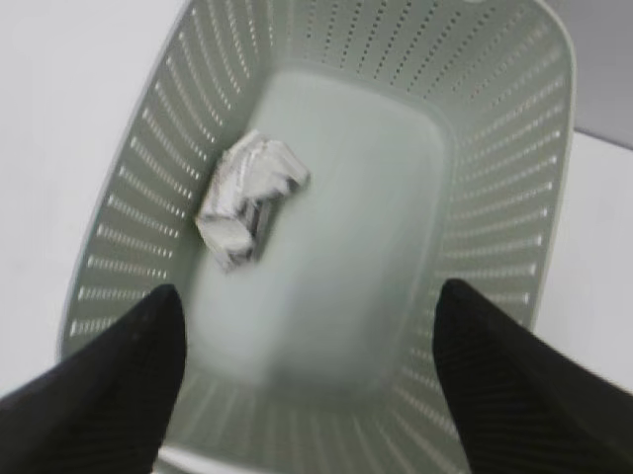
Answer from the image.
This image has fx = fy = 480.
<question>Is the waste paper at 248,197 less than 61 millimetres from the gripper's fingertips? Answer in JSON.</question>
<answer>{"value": false}</answer>
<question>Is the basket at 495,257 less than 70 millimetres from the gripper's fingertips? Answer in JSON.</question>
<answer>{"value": false}</answer>
